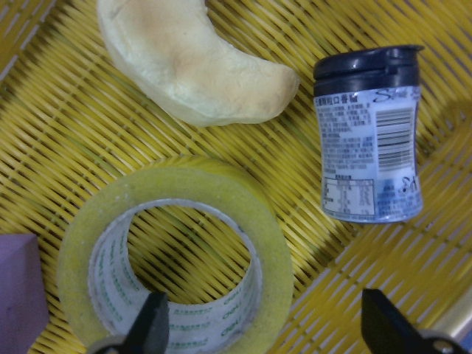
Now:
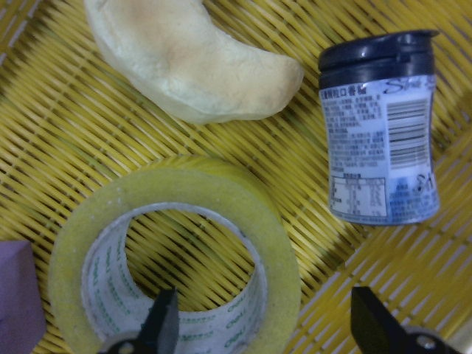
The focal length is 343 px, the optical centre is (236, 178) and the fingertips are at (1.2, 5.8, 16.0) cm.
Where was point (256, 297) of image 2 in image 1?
[251, 289]
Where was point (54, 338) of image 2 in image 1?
[56, 328]
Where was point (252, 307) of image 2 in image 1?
[247, 299]
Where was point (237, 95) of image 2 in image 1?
[237, 100]
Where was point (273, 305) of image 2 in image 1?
[267, 296]
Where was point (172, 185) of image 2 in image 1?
[176, 182]
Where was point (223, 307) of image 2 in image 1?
[219, 300]
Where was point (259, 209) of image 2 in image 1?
[257, 206]
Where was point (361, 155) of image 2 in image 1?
[351, 159]
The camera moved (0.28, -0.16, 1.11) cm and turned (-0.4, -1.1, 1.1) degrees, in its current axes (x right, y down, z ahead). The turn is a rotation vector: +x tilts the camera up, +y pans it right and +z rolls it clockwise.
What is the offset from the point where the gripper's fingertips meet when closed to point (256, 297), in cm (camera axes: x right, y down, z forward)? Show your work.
Match in image 1: (251, 289)
Lens distortion: small
With the camera's turn undone = (251, 289) rotated by (0.4, 1.1, -1.1) degrees = (260, 286)
Parallax in y = 286 - 297 = -11 px
Pixels from centre = 286 - 178 = 108 px
Depth = (focal length · move down - pixels from centre · move ahead) / parallax = (343 · (-0.16) - 108 · 1.11) / (-11) = (-54.88 - 119.88) / (-11) = -174.76 / (-11) = 15.9 cm
Right of the camera = (x - centre x) · depth / focal length = (256 - 236) · 15.9 / 343 = 0.9 cm
Down from the camera = (y - centre y) · depth / focal length = (297 - 178) · 15.9 / 343 = 5.5 cm
From the fingertips = (right, down, depth) - fingertips = (0.9, 5.5, 15.9) - (1.2, 5.8, 16.0) = (-0.3, -0.3, -0.1) cm
Between the fingers? yes
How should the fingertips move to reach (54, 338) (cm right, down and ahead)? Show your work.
Match in image 1: (56, 328)
Lens distortion: small
With the camera's turn undone = (56, 328) rotated by (0.4, 1.1, -1.1) degrees = (68, 327)
Parallax in x = 68 - 54 = 14 px
Pixels from centre = 68 - 236 = -168 px
Depth = (focal length · move right - pixels from centre · move ahead) / parallax = (343 · 0.28 - (-168) · 1.11) / 14 = (96.04 - (-186.48)) / 14 = 282.52 / 14 = 20.2 cm
Right of the camera = (x - centre x) · depth / focal length = (54 - 236) · 20.2 / 343 = -10.7 cm
Down from the camera = (y - centre y) · depth / focal length = (338 - 178) · 20.2 / 343 = 9.4 cm
From the fingertips = (right, down, depth) - fingertips = (-10.7, 9.4, 20.2) - (1.2, 5.8, 16.0) = (-11.9, 3.6, 4.2) cm
Between the fingers? no
